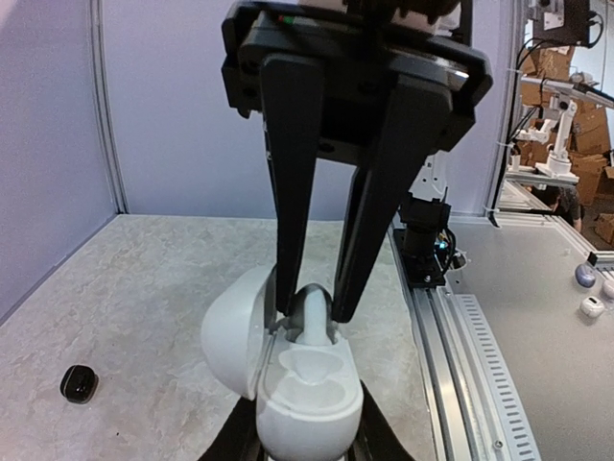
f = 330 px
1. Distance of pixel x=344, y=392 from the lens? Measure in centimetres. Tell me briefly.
In camera coordinates, pixel x=344, y=392 has a depth of 7 cm.
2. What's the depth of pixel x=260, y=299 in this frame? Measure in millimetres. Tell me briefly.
Pixel x=260, y=299 appears at a camera distance of 78 mm.
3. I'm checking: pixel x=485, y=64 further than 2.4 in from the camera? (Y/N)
Y.
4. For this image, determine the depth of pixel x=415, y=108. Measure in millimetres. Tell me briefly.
The range from the camera to pixel x=415, y=108 is 89 mm.
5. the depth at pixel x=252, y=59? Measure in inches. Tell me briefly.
From the viewpoint of this photo, pixel x=252, y=59 is 4 in away.
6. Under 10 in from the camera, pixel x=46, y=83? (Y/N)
N.
